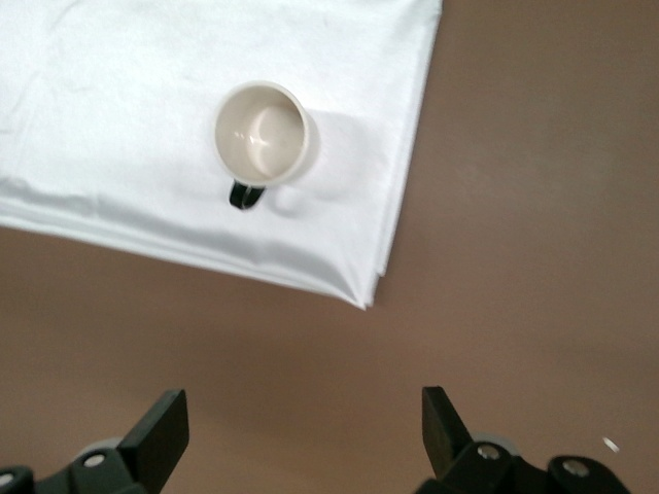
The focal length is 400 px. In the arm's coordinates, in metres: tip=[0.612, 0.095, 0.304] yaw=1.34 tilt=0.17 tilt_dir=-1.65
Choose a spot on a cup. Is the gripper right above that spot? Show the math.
Cup: pixel (264, 124)
Where the gripper would land: (362, 265)
Offset right in the picture ≈ -0.111 m
Offset up in the picture ≈ 0.159 m
Picture right, in the arm's axes = (cos(yaw), sin(yaw)) = (cos(1.34), sin(1.34)) = (0.229, 0.973)
Picture up, in the arm's axes = (-sin(yaw), cos(yaw)) = (-0.973, 0.229)
Move = offset right · picture right + offset up · picture up = -0.111 · (0.229, 0.973) + 0.159 · (-0.973, 0.229) = (-0.180, -0.072) m
Goal = tip + move = (0.612, 0.095) + (-0.180, -0.072) = (0.432, 0.023) m
Distance to move = √((-0.180)² + (-0.072)²) = 0.194 m
Lined up (within 0.02 m)? 0.194 ≥ 0.02, so no
